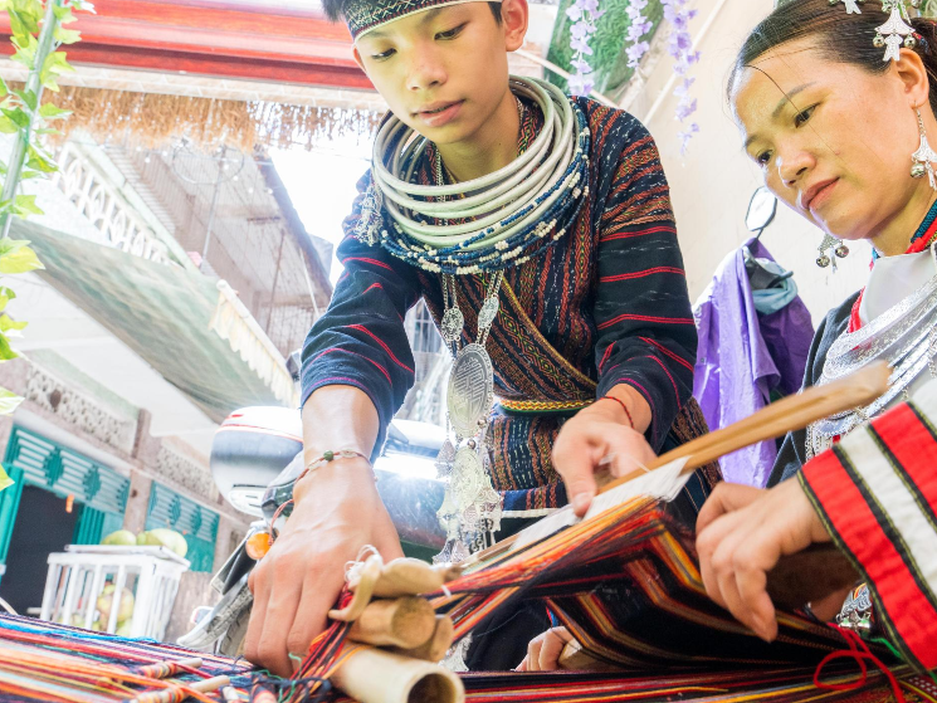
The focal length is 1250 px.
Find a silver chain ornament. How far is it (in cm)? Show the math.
Pixel: (468, 420)
Edges: (464, 560), (517, 103)
Span in the image = √((517 - 464)² + (560 - 103)²) = 460 px
True span ≈ 46.1 cm
Depth = focal length × true span / span in the image = 1250 × 46.1 / 460 = 125.3 cm
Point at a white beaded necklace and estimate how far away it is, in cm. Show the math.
Pixel: (488, 195)
Edges: (385, 238), (586, 157)
Span in the image = √((586 - 385)² + (238 - 157)²) = 217 px
True span ≈ 21.6 cm
Depth = focal length × true span / span in the image = 1250 × 21.6 / 217 = 124.4 cm
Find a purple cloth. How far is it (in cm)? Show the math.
Pixel: (747, 359)
Edges: (747, 243), (750, 484)
Span in the image = √((750 - 747)² + (484 - 243)²) = 241 px
True span ≈ 39.6 cm
Depth = focal length × true span / span in the image = 1250 × 39.6 / 241 = 205.4 cm
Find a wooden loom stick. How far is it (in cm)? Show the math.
Pixel: (757, 429)
Edges: (474, 557), (889, 369)
Span in the image = √((889 - 474)² + (557 - 369)²) = 456 px
True span ≈ 26.3 cm
Depth = focal length × true span / span in the image = 1250 × 26.3 / 456 = 72.1 cm
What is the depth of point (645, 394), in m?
1.106
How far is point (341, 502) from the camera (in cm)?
97.2
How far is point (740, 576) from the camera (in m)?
0.784
